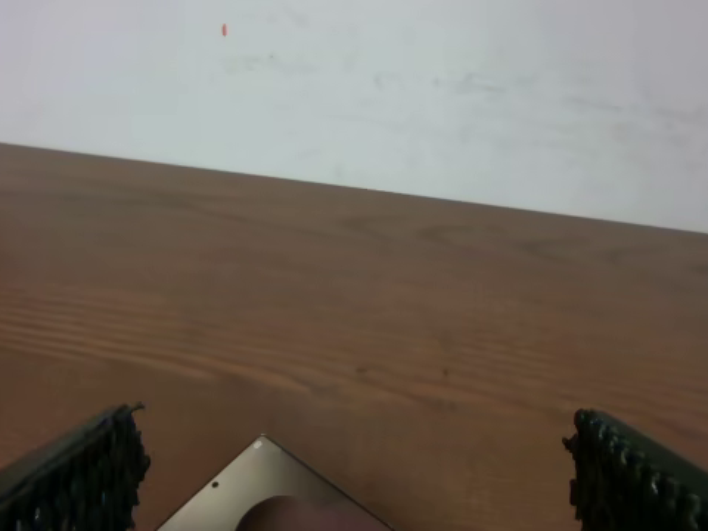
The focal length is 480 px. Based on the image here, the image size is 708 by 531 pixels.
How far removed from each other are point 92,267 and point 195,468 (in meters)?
0.229

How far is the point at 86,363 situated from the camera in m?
0.321

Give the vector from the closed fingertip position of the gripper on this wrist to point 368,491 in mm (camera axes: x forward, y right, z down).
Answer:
(167, 5, 90)

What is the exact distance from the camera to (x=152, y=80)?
57.3cm

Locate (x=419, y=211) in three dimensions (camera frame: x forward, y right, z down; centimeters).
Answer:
(58.3, 8.0, -6.5)

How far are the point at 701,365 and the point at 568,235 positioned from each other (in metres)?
0.224

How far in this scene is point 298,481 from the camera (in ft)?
0.864

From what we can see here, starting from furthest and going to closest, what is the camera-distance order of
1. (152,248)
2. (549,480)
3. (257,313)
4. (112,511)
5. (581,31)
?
(581,31), (152,248), (257,313), (549,480), (112,511)

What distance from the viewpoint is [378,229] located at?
52.9 centimetres

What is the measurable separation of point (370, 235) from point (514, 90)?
0.242 meters

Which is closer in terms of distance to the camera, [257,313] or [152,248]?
[257,313]

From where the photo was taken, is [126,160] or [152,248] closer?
[152,248]

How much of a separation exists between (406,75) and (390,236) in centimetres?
19.2

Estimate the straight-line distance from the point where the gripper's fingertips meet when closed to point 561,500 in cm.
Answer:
23.2

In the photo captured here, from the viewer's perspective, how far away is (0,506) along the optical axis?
0.206 ft

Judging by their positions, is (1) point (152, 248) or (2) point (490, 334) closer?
(2) point (490, 334)

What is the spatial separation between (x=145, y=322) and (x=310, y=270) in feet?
0.482

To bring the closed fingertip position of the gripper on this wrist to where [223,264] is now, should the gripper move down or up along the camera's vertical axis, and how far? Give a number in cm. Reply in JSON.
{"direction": "up", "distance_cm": 3.5}

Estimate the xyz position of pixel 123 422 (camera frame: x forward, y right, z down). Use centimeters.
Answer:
(8.8, -4.2, 2.9)

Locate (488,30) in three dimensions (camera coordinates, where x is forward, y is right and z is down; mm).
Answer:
(522, 149, -259)

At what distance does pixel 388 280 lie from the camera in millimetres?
444

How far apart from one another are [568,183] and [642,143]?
9.5 centimetres

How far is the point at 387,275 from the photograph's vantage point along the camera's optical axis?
453 millimetres

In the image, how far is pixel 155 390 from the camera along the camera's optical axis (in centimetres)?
30.8

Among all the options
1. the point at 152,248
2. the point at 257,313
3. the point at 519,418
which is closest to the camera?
the point at 519,418

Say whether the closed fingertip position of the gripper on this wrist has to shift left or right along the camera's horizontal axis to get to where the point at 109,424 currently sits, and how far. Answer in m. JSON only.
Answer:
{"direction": "left", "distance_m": 0.046}

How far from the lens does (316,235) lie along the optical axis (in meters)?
0.504
